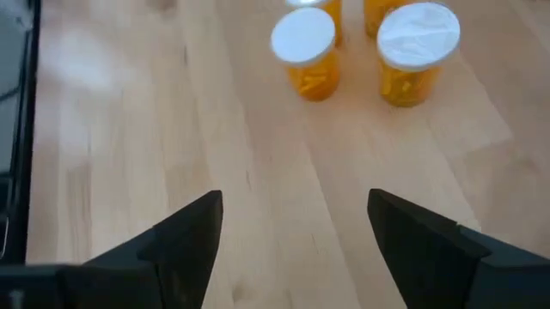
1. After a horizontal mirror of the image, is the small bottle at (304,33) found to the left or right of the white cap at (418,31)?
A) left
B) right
B) right
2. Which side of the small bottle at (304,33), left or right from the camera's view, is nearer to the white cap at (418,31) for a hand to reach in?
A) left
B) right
B) right
